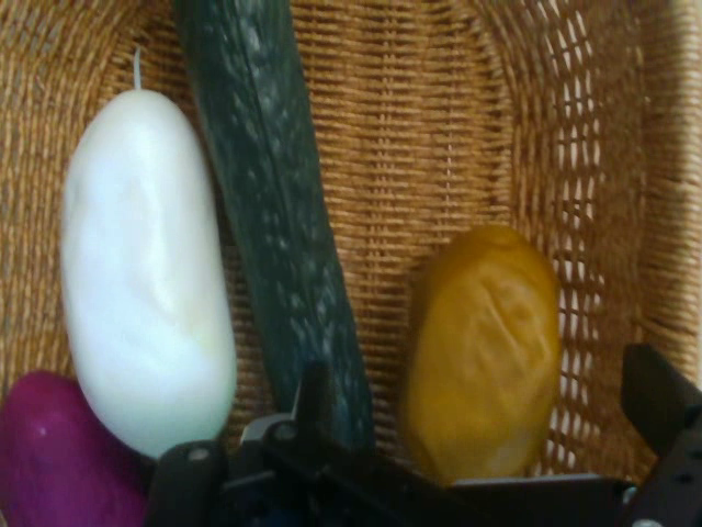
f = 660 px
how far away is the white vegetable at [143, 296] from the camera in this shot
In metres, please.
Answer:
0.217 metres
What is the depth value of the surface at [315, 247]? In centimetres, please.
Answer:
23.0 centimetres
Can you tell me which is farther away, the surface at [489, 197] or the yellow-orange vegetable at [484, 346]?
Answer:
the surface at [489, 197]
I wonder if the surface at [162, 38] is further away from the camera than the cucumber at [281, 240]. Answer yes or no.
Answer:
yes
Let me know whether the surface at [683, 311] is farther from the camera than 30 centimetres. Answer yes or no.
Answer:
no
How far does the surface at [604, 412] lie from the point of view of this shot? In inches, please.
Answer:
9.2 inches
